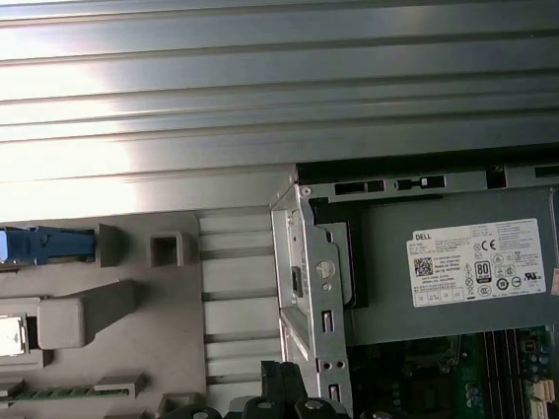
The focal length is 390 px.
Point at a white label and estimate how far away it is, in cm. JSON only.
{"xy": [464, 263], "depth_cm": 21.9}
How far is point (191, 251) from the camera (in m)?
0.367
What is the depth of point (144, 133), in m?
0.376
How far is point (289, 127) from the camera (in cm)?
37.8
